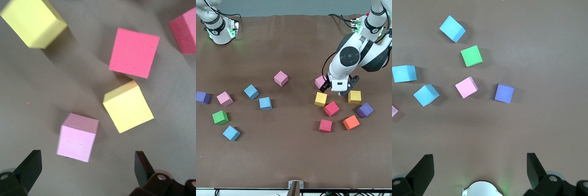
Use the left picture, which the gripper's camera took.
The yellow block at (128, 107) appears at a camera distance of 9.9 inches.
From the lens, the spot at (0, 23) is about 11.6 inches away.
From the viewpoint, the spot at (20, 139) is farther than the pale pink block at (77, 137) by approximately 3.3 inches.
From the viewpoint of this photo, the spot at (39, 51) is 11.9 inches away.
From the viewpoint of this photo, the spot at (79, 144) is 11.1 inches away.
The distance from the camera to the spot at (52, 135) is 13.8 inches.
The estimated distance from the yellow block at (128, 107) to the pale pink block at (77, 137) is 4.1 inches.
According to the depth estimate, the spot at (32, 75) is 12.4 inches from the camera.
